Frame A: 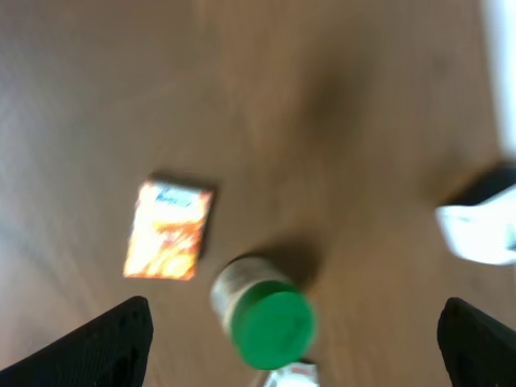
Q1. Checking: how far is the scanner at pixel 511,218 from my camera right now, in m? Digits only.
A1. 0.369

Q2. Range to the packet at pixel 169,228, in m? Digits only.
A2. 0.301

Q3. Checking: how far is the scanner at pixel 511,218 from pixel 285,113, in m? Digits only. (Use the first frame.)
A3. 0.286

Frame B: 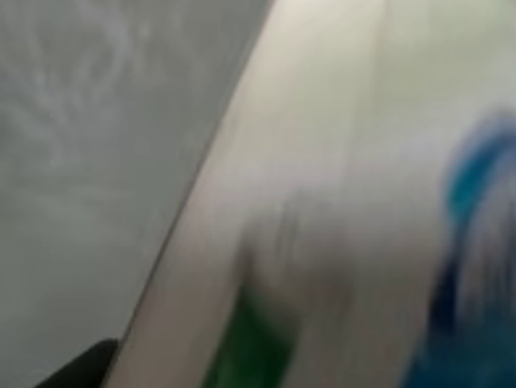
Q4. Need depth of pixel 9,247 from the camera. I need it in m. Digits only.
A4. 0.145

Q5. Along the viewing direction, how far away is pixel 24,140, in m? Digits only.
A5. 0.137

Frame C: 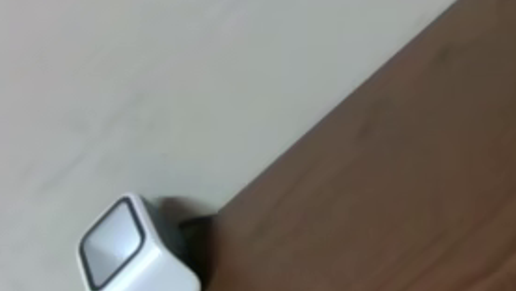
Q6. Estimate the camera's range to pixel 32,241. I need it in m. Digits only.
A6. 0.666

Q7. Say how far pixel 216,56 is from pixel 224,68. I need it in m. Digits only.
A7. 0.012

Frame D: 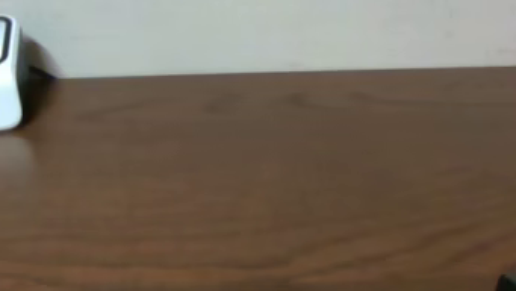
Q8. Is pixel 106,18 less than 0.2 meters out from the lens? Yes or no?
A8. no

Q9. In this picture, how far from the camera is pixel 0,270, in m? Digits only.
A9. 0.324

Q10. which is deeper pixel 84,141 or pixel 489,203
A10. pixel 84,141

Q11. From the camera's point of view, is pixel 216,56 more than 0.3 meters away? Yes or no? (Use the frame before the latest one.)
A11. yes

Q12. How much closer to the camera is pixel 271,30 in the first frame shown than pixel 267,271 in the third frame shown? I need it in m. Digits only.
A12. 0.168

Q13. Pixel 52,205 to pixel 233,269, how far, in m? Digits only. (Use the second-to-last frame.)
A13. 0.224

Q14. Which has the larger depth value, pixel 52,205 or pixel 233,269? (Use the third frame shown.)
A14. pixel 52,205

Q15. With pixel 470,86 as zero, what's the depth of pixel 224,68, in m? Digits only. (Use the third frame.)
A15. 0.157

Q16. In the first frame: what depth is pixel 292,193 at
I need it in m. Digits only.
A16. 0.347

